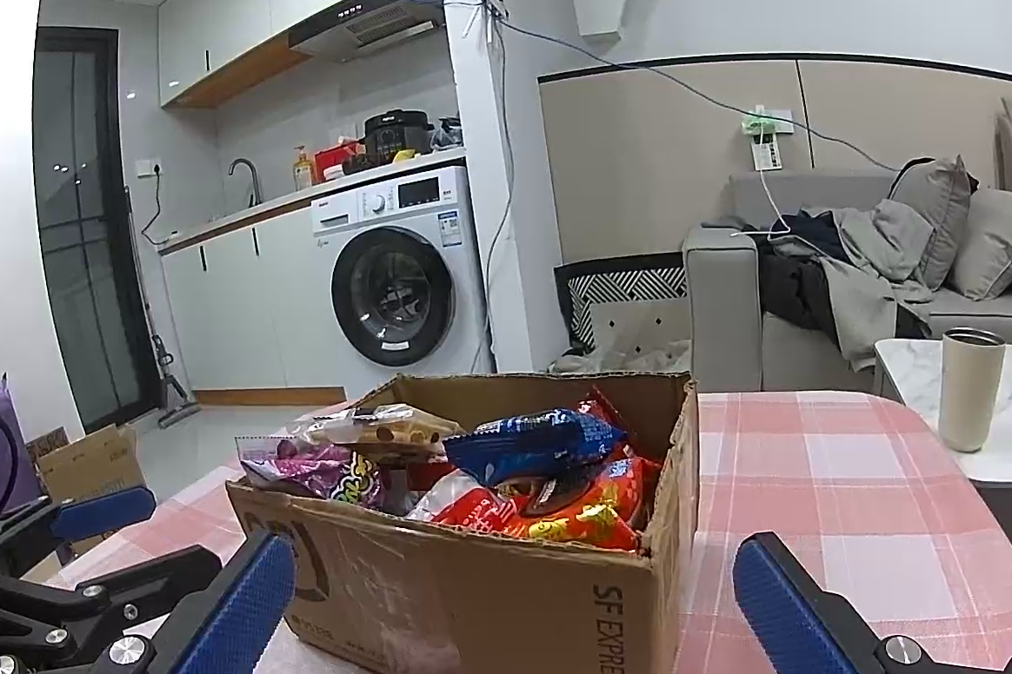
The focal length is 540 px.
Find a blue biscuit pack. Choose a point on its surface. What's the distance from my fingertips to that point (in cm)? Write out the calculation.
Where the fingertips would meet: at (517, 536), depth ≈ 12.9 cm
Blue biscuit pack: at (541, 439), depth ≈ 23.2 cm
Forward = object depth - fingertip depth = 23.2 - 12.9 = 10.3 cm
Right of the fingertips ≈ 1.1 cm
Down from the fingertips ≈ -1.4 cm
Distance = √(forward² + right² + down²) = √(10.3² + 1.1² + (-1.4)²) = 10.5 cm
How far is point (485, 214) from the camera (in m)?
1.808
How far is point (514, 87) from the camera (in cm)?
179.2
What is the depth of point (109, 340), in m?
2.257
